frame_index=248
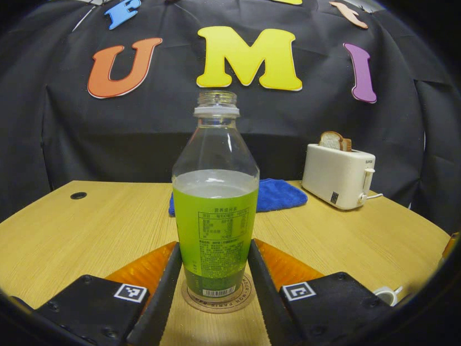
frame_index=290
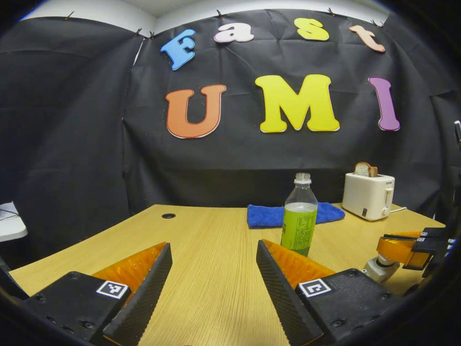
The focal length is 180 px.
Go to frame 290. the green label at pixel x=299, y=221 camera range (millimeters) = 251
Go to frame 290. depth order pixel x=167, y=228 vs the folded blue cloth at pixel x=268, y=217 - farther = folded blue cloth at pixel x=268, y=217
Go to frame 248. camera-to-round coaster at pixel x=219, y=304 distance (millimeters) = 119
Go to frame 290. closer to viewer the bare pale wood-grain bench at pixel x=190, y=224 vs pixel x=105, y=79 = bare pale wood-grain bench at pixel x=190, y=224
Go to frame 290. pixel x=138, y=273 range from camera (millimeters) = 88
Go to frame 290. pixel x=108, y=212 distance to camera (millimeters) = 637
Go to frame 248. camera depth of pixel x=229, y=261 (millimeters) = 107
